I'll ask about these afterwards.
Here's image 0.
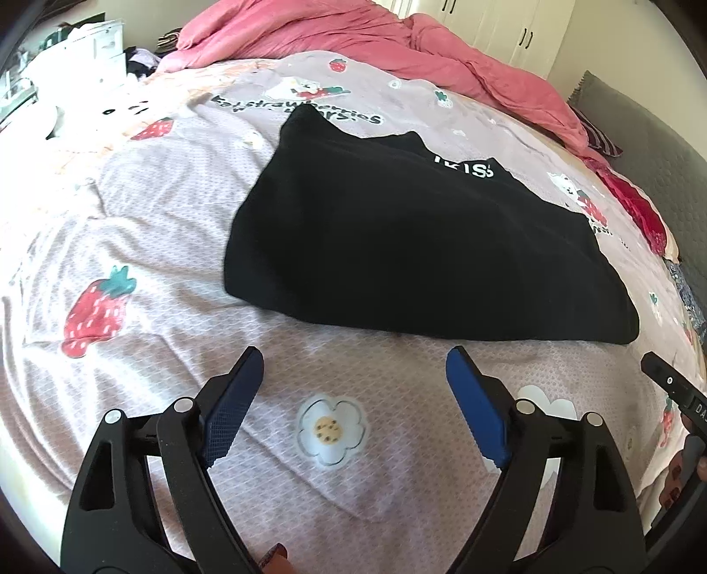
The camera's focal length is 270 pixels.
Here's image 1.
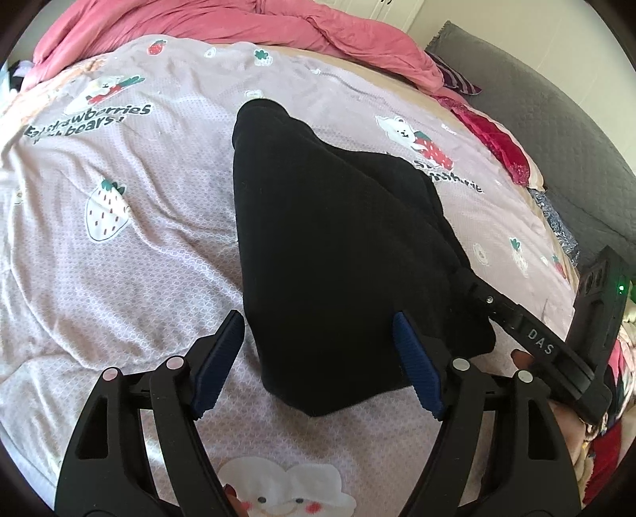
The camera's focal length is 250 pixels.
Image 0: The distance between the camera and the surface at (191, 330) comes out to 120 millimetres.
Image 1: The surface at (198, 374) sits 67 millimetres from the camera.
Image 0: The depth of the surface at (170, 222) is 169 millimetres.
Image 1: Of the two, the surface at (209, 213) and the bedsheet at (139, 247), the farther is the surface at (209, 213).
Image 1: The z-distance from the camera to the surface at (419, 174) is 243 millimetres.
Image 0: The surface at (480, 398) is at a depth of 80 millimetres.
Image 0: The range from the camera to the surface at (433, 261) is 179 millimetres.
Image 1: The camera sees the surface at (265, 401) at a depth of 124 millimetres.
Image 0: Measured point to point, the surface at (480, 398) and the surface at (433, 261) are 113 millimetres apart.
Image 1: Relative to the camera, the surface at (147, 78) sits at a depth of 254 millimetres.
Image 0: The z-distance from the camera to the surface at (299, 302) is 137 millimetres.
